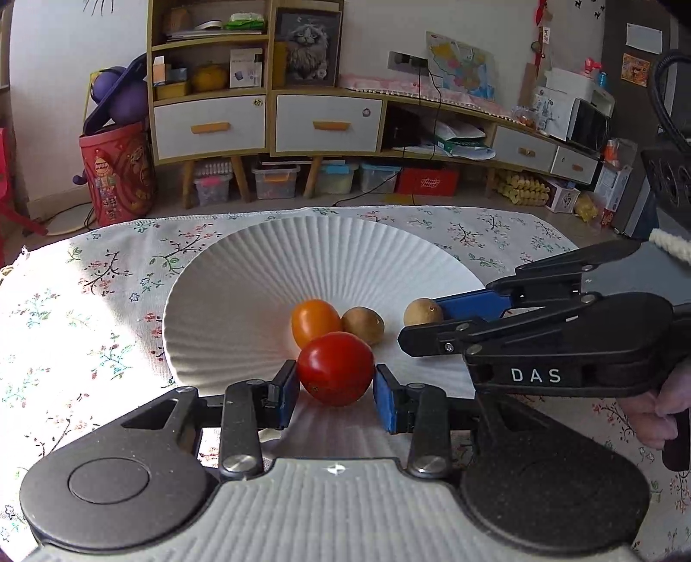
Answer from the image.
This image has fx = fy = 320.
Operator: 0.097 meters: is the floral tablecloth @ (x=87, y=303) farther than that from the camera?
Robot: yep
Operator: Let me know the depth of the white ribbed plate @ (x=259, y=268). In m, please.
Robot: 0.225
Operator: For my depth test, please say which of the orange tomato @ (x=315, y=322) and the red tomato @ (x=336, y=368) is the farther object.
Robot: orange tomato
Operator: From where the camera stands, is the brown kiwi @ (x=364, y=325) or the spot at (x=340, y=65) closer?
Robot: brown kiwi @ (x=364, y=325)
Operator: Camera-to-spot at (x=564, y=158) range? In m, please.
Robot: 1.253
